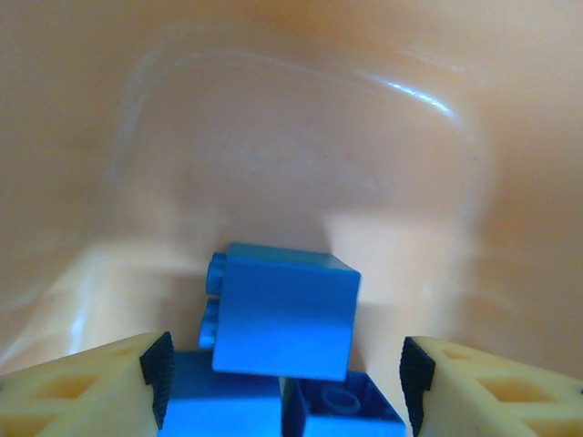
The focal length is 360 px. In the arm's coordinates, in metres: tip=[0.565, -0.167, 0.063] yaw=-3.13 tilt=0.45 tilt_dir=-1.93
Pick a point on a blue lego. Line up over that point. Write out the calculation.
Blue lego: at (282, 314)
Spot straight below the gripper: (284, 343)
Offset right in the picture ~ -0.001 m
Offset up in the picture ~ 0.008 m
Picture right, in the arm's axes = (cos(yaw), sin(yaw)) = (cos(-3.13), sin(-3.13)) = (-1.000, -0.012)
Picture up, in the arm's axes = (-sin(yaw), cos(yaw)) = (0.012, -1.000)
Move = offset right * picture right + offset up * picture up = -0.001 * (-1.000, -0.012) + 0.008 * (0.012, -1.000) = (0.001, -0.008) m
Target = tip + move = (0.565, -0.167) + (0.001, -0.008) = (0.566, -0.175) m
Length of the move = sqrt(0.001**2 + (-0.008)**2) = 0.008 m
Lined up before the move (within 0.02 m)? 0.008 < 0.02, so yes
